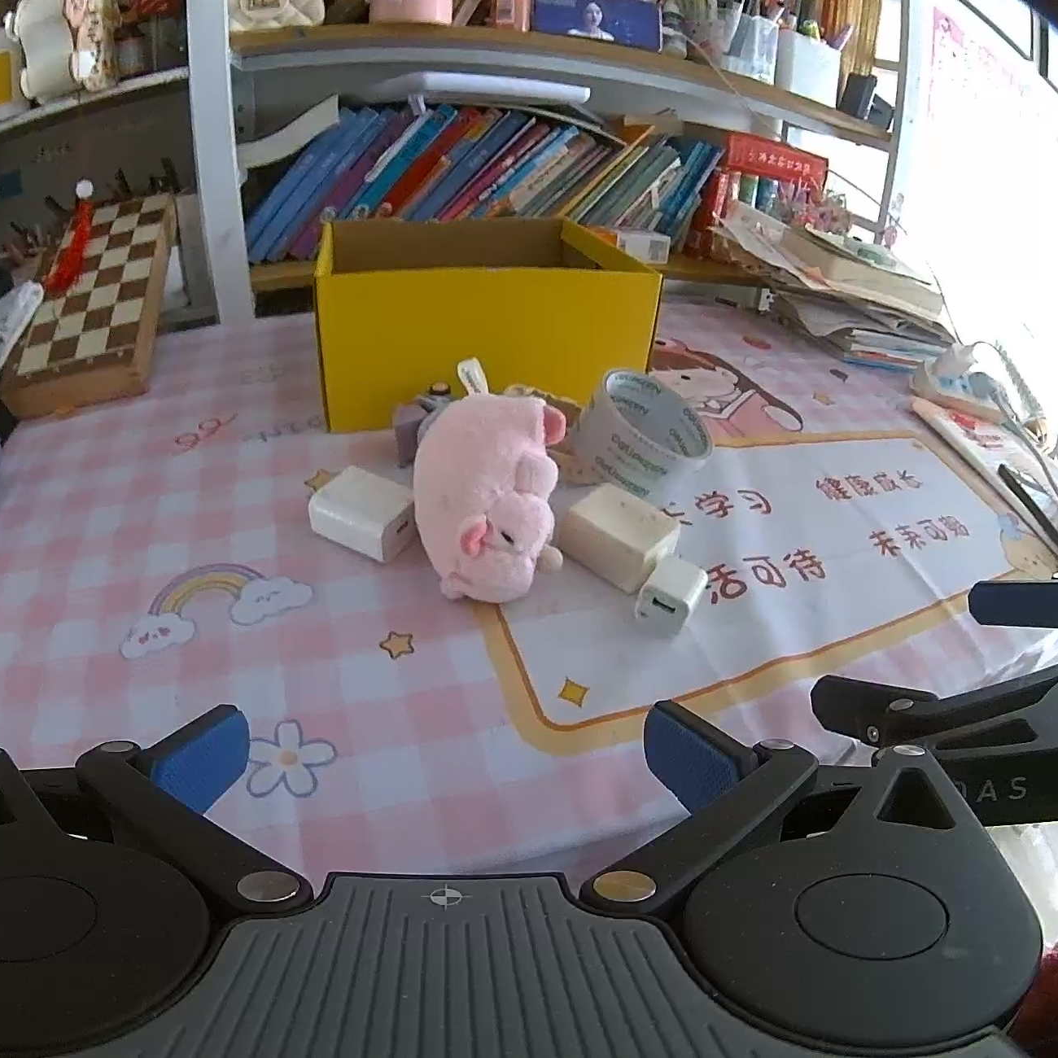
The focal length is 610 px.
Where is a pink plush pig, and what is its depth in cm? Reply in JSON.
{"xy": [488, 497], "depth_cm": 27.9}
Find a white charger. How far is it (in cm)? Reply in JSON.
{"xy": [362, 513], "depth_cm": 31.5}
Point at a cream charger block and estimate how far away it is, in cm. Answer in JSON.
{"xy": [618, 534], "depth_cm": 30.1}
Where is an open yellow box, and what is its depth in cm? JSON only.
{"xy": [488, 326], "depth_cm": 38.3}
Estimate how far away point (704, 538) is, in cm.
34.5
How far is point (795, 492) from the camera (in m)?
0.39
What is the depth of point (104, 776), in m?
0.08
